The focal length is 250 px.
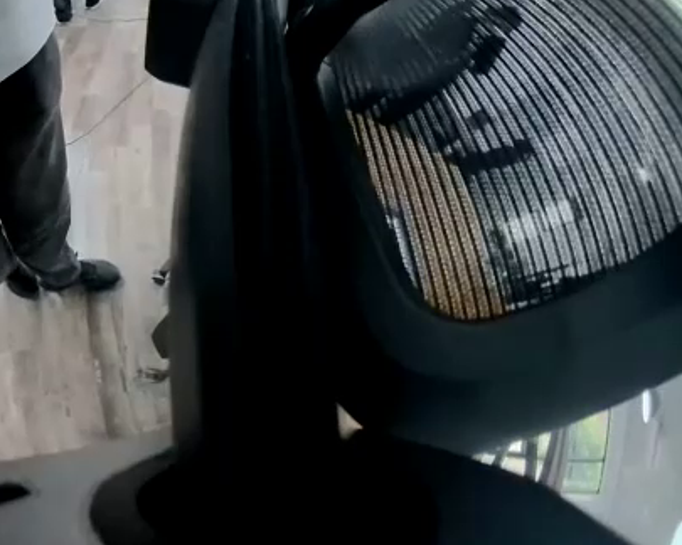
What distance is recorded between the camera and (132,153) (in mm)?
898

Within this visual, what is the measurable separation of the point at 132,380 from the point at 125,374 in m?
0.04

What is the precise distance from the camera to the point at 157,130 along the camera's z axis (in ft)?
3.34

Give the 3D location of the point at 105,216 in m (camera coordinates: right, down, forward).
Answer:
(-0.950, -0.262, 0.760)

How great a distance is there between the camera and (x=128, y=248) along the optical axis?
806 millimetres

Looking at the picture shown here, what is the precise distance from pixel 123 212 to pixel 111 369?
2.170 feet

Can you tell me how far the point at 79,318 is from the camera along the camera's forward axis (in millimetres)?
608

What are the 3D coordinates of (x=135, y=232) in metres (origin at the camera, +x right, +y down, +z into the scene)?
(-0.842, -0.186, 0.839)

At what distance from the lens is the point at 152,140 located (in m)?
0.99

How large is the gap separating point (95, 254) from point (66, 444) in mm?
749

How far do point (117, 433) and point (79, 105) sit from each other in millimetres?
1584

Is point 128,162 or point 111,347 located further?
point 128,162

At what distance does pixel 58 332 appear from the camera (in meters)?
0.54

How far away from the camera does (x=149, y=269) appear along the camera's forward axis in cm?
84.6

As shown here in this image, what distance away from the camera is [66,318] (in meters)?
0.57

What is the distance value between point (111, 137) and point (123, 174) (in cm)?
24.3

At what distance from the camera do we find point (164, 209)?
37.60 inches

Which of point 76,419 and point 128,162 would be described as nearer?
point 76,419

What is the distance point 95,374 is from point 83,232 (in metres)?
0.57

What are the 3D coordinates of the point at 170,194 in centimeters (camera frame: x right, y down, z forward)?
(-77.2, -38.8, 99.5)
